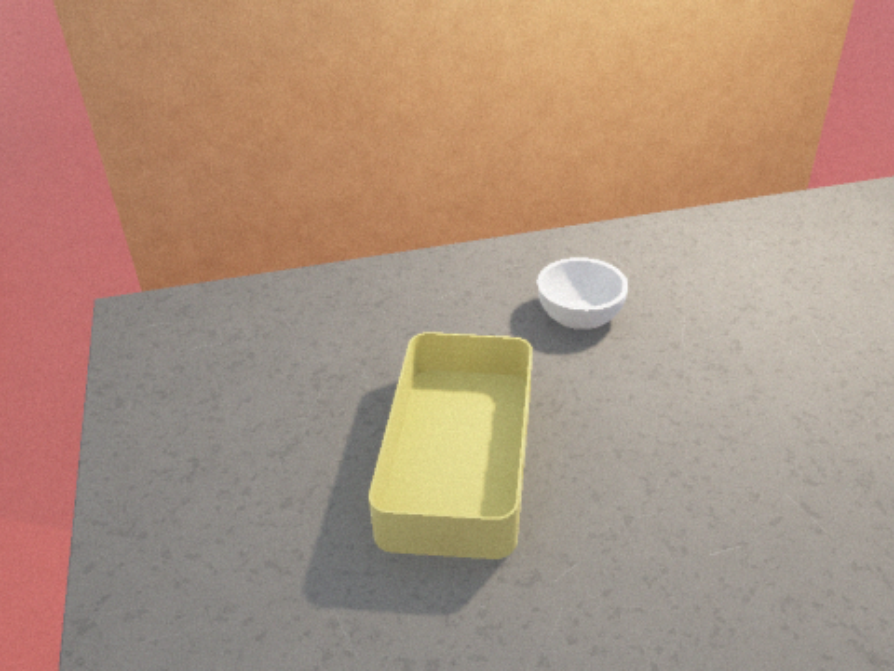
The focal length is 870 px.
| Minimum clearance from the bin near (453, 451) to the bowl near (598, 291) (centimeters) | 6.6 |
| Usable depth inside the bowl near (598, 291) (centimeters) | 3.6 |
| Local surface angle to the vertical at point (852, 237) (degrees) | 90 |
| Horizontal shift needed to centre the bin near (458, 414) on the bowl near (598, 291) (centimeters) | 21.7 |
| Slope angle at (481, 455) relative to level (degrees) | 0 |
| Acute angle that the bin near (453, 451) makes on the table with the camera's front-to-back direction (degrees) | 9 |
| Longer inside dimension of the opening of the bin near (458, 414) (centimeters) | 19.7 |
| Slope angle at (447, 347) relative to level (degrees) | 90 |
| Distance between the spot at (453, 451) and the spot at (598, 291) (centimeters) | 24.9 |
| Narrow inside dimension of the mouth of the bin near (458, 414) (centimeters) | 10.2 |
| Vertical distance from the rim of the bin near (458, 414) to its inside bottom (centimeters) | 4.2 |
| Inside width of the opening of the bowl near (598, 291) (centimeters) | 7.7 |
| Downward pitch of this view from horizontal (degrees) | 38 |
